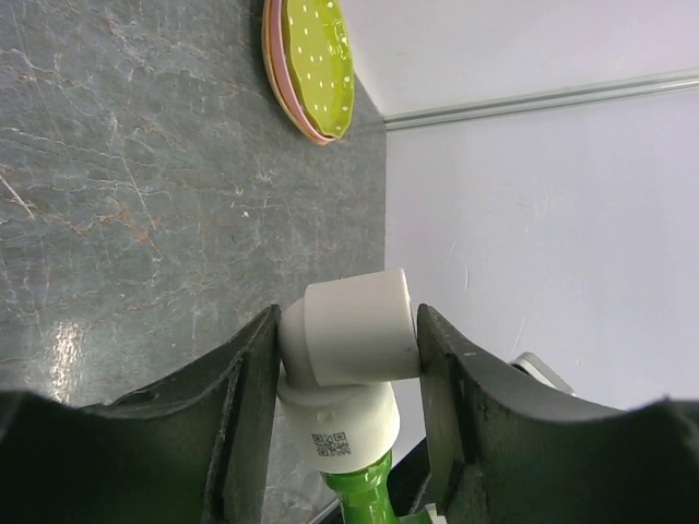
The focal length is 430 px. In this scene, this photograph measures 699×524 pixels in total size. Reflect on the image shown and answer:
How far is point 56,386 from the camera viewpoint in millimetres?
249

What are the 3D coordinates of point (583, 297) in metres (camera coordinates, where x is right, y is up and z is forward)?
(0.433, -0.064, 0.809)

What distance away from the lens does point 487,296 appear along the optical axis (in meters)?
0.867

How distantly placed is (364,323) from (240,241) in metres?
0.323

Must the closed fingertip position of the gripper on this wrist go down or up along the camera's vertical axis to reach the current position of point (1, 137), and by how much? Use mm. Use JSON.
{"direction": "up", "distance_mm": 87}

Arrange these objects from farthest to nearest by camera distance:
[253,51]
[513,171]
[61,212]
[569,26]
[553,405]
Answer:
[513,171]
[569,26]
[253,51]
[61,212]
[553,405]

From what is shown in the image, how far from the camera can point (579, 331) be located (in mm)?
801

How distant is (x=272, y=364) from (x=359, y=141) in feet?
2.287

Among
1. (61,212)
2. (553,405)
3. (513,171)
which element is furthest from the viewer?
(513,171)

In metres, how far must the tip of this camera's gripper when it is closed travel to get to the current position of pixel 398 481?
0.168

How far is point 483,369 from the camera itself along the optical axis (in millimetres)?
95

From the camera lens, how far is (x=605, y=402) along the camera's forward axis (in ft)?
2.520

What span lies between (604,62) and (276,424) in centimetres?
82.8

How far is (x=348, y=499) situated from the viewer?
152 mm

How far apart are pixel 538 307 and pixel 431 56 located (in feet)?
1.688

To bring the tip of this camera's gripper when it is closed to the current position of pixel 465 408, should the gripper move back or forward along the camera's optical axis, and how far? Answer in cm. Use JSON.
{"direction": "back", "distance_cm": 5.3}

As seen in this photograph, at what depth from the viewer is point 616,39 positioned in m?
0.719

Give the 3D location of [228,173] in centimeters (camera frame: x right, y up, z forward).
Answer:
(-12.2, 8.7, 41.1)

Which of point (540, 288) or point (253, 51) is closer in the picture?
point (253, 51)

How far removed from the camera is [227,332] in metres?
0.403

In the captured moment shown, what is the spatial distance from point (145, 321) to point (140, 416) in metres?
0.286

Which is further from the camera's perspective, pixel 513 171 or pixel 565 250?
pixel 513 171

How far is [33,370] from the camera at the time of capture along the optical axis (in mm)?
237

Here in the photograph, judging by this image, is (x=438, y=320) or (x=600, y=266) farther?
(x=600, y=266)

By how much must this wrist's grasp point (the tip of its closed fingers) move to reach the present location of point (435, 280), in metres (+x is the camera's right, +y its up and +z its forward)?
(0.169, -0.016, 0.757)

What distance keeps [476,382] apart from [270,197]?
424mm

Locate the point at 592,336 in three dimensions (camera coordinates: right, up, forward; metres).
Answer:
(0.441, -0.136, 0.793)
